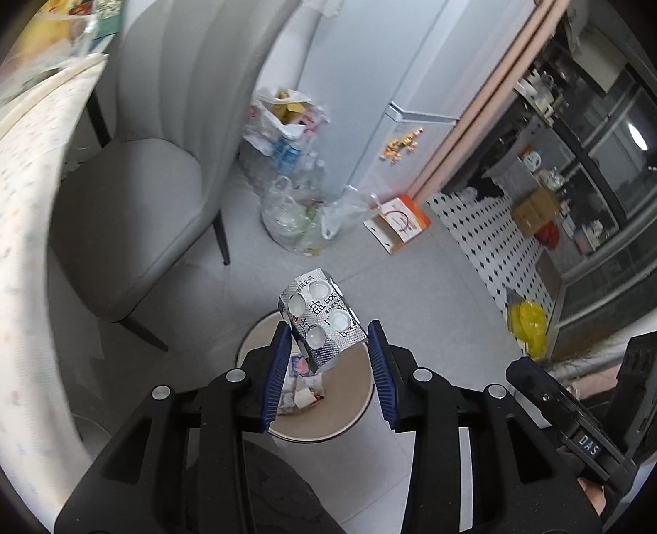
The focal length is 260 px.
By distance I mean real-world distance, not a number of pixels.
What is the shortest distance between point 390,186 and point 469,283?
2.271 feet

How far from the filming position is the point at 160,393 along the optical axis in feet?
0.20

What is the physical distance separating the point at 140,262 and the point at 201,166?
0.24m

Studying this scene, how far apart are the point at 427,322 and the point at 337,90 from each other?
1.00m

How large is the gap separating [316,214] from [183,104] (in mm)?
555

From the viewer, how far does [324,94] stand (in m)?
0.82

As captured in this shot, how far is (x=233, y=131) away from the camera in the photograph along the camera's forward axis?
355 millimetres

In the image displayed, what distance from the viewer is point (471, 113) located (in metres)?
0.79

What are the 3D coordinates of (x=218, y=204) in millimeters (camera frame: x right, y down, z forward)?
(-230, -131, 489)

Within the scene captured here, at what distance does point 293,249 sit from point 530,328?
1400 millimetres

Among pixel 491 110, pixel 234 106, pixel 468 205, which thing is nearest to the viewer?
pixel 234 106

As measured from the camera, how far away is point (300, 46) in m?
0.73

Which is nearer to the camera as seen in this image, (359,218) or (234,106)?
(234,106)

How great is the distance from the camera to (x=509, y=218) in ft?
6.03

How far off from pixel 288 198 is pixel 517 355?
1482 millimetres

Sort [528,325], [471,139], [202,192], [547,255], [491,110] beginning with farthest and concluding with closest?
[547,255]
[528,325]
[471,139]
[491,110]
[202,192]

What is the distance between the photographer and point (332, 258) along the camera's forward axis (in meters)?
1.03

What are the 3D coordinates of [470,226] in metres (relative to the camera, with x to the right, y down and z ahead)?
(0.947, -0.266, 1.500)

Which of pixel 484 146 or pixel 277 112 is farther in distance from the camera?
pixel 484 146

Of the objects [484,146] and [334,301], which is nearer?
[334,301]

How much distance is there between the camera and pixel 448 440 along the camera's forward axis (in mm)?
48

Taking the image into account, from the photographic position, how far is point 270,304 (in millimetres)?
862

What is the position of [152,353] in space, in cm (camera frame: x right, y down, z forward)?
(-56.7, 27.9, 64.6)
